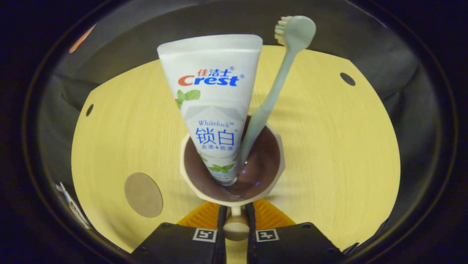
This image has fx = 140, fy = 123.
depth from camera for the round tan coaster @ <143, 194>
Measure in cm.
about 16.7 cm
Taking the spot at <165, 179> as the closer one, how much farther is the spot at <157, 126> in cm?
about 3.6 cm
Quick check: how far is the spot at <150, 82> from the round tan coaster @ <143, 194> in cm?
about 27.5 cm
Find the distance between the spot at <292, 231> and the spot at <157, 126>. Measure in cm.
about 24.6 cm
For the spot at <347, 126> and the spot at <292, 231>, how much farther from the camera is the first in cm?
about 14.6 cm
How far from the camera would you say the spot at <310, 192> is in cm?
about 16.2 cm
